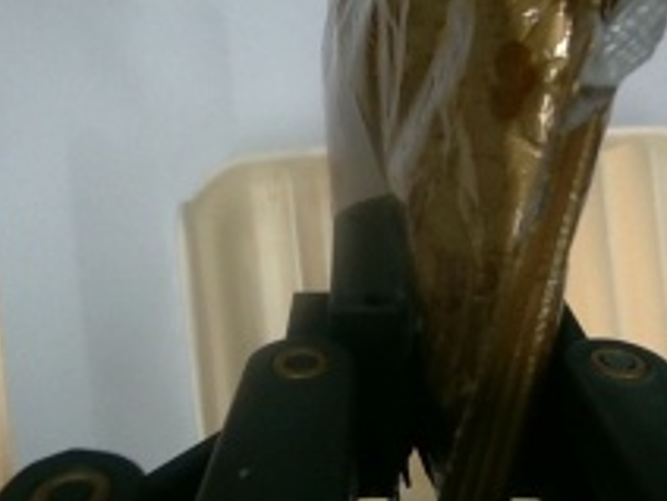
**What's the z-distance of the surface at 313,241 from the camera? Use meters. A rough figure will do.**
Somewhere near 0.26 m.

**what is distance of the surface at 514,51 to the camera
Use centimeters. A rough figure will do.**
Roughly 7 cm from the viewpoint.

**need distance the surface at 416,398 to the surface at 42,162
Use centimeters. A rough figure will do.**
Estimated: 25 cm.

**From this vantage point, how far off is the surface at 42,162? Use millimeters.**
Its depth is about 291 mm.

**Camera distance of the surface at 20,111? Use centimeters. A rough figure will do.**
Depth: 29 cm.

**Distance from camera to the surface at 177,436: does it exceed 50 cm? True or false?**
false

